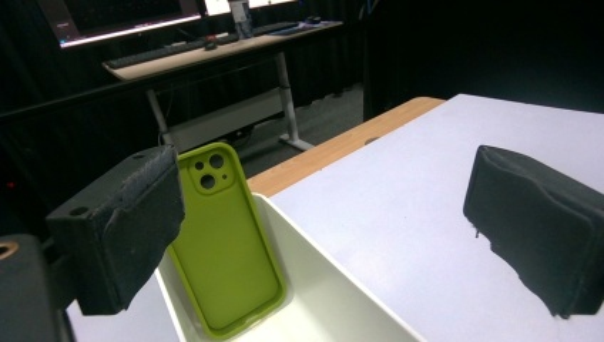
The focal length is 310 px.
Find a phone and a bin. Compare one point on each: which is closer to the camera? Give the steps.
Phone: pixel (227, 250), depth: about 25.8 cm
Bin: pixel (335, 299), depth: about 20.6 cm
Depths: 20.6 < 25.8
Closer: bin
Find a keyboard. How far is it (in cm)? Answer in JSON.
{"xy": [164, 54], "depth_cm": 128.8}
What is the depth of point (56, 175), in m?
1.554
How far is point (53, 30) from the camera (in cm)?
118.0
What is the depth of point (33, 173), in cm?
109.3
